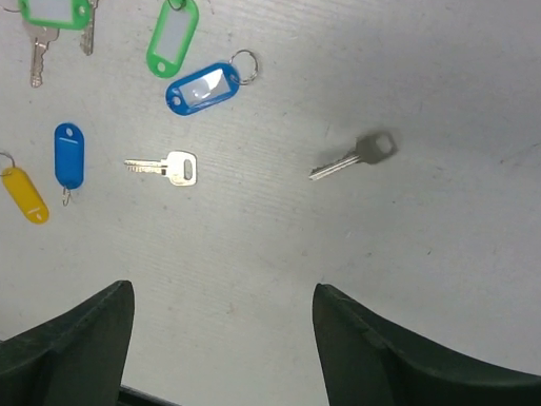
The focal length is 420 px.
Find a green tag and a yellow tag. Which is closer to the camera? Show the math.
Green tag: at (172, 34), depth ≈ 24.8 cm
Yellow tag: at (26, 193), depth ≈ 31.9 cm
Depths: 24.8 < 31.9
Closer: green tag
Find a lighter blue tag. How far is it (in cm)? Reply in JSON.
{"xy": [203, 88], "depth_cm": 25.7}
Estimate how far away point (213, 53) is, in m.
0.249
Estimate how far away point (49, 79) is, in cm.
27.8
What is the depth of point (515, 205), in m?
0.248
